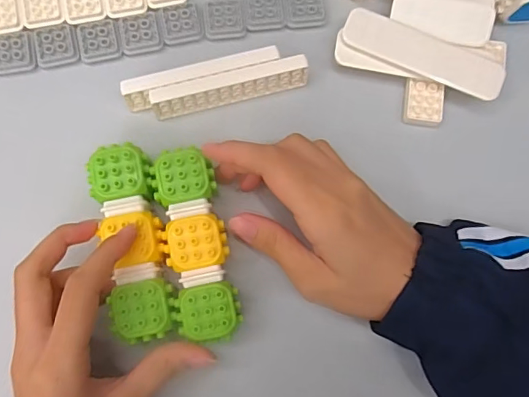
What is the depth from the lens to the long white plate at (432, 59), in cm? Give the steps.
Edge pixels: (343, 26), (503, 83)
Physical size across the line of sight ≈ 10.9 cm
Size in pixels = √((503 - 343)² + (83 - 26)²) = 170 px
Focal length ≈ 480 px
Distance = focal length × physical size / size in pixels = 480 × 10.9 / 170 = 30.8 cm
